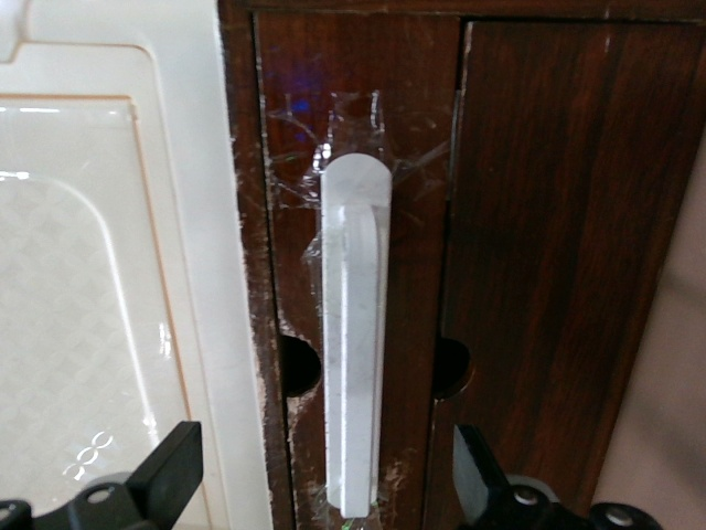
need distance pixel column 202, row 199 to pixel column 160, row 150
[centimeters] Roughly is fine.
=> About 3 cm.
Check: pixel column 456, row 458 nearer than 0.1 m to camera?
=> No.
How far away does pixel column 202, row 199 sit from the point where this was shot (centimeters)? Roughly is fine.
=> About 19 cm.
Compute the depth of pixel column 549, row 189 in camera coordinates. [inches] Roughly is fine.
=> About 8 in.
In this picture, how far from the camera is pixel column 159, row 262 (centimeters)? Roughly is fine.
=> About 20 cm.
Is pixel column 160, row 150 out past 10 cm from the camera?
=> Yes.
